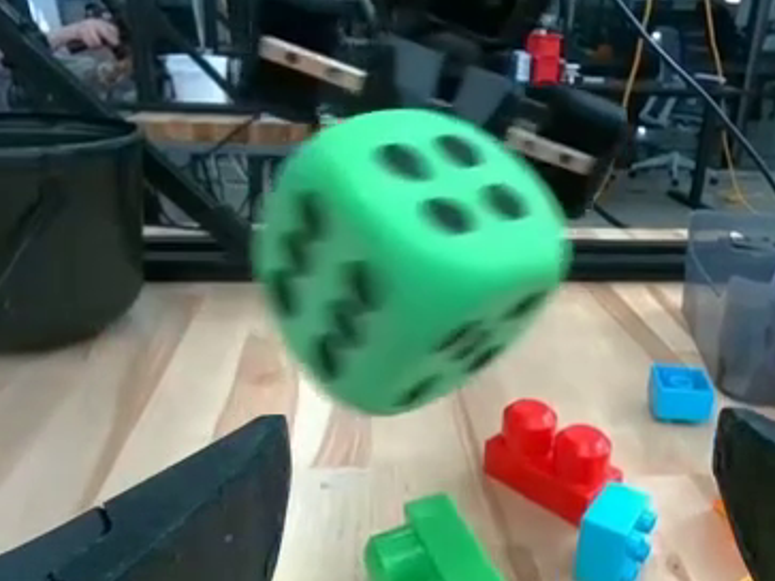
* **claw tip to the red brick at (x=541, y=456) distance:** 9.4 inches.
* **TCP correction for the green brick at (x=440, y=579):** 0.6 inches to the left, 4.6 inches down.
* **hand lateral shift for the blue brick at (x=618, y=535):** 2.2 inches to the right.
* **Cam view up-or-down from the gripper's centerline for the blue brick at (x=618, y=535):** Down.
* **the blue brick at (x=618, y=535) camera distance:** 10.8 inches.
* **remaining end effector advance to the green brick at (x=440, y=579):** 4.3 inches.
